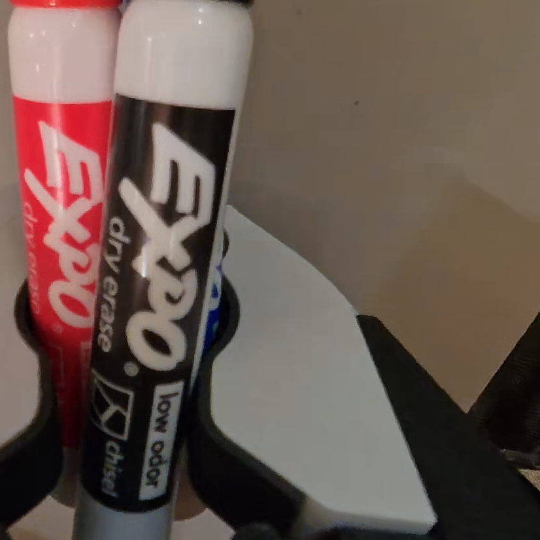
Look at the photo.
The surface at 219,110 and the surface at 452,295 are 13.5 centimeters apart.
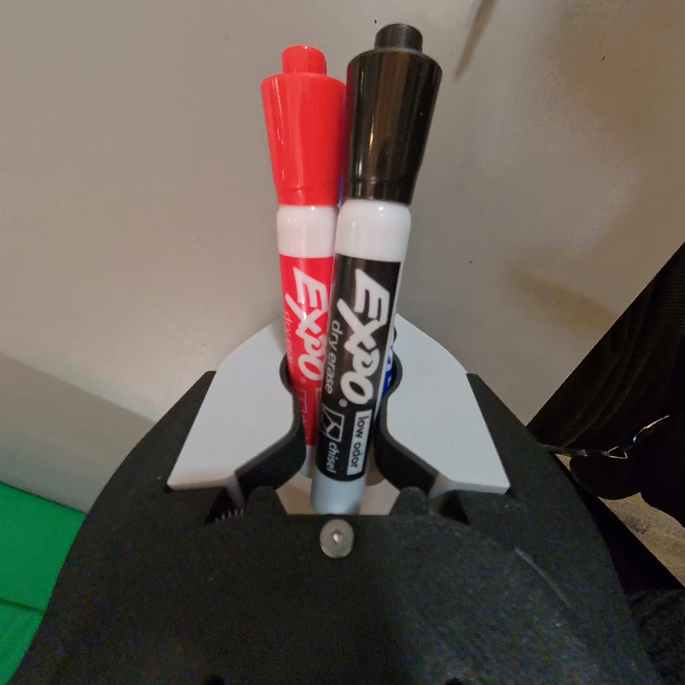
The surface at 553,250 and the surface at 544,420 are 18.2 centimeters apart.
